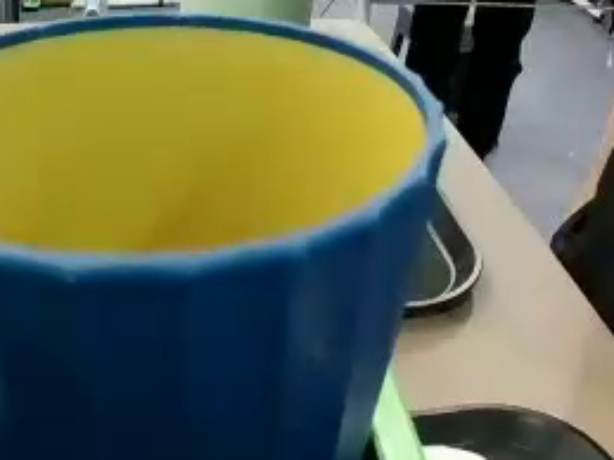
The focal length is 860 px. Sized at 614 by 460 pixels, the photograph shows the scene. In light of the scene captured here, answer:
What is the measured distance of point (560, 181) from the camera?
8.013 ft

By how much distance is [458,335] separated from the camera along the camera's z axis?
0.471 meters

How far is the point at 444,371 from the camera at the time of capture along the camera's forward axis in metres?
0.444

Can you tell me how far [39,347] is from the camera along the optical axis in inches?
2.90

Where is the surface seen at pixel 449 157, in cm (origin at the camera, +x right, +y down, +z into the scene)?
(11.0, -5.3, 65.2)

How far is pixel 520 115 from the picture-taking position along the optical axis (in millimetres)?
2800

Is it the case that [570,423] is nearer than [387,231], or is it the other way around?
[387,231]

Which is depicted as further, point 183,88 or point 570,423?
point 570,423

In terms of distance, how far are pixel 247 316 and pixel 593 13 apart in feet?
13.885

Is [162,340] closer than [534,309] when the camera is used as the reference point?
Yes

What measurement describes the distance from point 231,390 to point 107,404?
0.012 meters

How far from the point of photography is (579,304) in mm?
503

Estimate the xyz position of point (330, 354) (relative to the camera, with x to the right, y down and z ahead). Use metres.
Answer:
(0.003, 0.012, 0.084)

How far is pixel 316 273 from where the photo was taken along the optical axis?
7.6 centimetres

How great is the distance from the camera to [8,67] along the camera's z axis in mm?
114

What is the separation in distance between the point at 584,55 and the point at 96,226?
11.549ft

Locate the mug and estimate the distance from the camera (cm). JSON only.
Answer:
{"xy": [152, 326], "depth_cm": 7.2}

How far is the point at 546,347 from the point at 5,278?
0.431 metres
